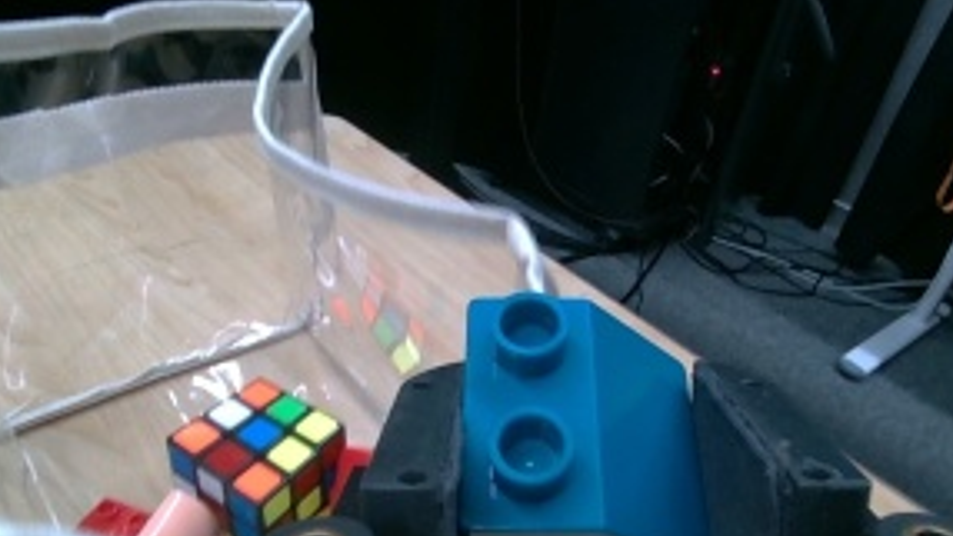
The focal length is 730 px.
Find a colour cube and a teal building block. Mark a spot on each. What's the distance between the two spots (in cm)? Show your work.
Colour cube: at (254, 454), depth ≈ 31.1 cm
Teal building block: at (554, 377), depth ≈ 8.2 cm
Gap in the image plane ≈ 12.4 cm
Depth gap = 31.1 − 8.2 = 22.9 cm
Straight-line distance = √(gap in the image plane² + depth gap²) = √(12.4² + 22.9²) = 26.0 cm
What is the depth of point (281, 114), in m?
0.348
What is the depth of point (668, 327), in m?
1.703
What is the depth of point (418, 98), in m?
1.738
